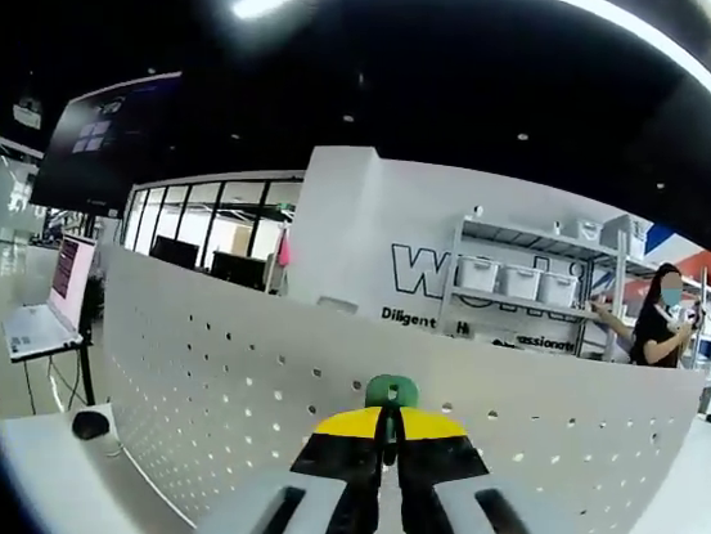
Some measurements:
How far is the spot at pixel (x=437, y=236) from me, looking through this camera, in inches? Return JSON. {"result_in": 101}
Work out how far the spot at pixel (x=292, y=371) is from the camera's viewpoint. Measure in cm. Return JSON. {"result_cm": 16}
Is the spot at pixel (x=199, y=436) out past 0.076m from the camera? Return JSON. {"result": true}
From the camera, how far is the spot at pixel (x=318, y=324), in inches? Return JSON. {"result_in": 6}
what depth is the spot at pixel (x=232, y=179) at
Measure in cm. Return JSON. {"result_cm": 416}
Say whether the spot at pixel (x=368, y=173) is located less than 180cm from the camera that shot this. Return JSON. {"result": false}
